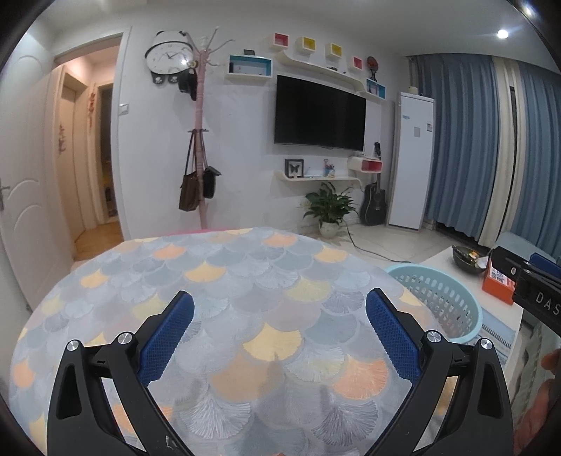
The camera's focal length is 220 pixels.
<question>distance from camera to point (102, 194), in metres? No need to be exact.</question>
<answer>Point (102, 194) lies at roughly 2.20 metres from the camera.</answer>
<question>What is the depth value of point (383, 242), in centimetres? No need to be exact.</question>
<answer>Point (383, 242) appears at a camera distance of 206 centimetres.</answer>
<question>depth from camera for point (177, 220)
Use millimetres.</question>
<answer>Seen from the camera, point (177, 220) lies at a depth of 1592 millimetres.</answer>
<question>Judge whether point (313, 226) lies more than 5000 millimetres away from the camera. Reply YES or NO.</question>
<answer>NO</answer>
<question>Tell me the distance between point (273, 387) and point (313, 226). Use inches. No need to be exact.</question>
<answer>A straight line from point (273, 387) to point (313, 226) would be 83 inches long.</answer>
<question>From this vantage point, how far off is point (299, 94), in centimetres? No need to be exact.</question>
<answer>Looking through the camera, point (299, 94) is about 158 centimetres away.</answer>
